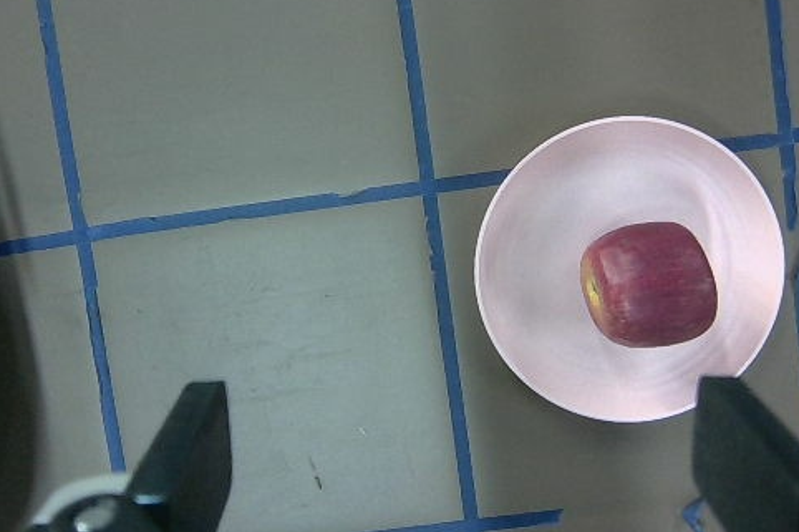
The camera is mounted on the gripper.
If this photo were rotated 90 degrees clockwise, would the wide pale pink plate at x=549, y=315 end up nearer the bottom or top? bottom
Should a planner that only sees the left half of the picture be able to grasp the dark red apple? no
